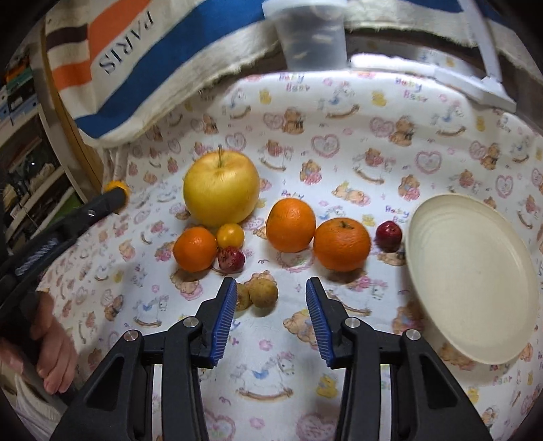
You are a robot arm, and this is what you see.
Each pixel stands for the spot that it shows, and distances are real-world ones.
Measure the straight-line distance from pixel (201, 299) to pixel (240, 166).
Approx. 5.3 in.
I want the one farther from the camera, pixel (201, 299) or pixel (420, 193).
Pixel (420, 193).
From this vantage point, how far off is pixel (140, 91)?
Approx. 8.4 in.
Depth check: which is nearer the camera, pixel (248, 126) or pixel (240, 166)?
Pixel (240, 166).
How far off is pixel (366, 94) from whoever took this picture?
Approx. 6.7 in.
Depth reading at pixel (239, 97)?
Approx. 9.0 in.
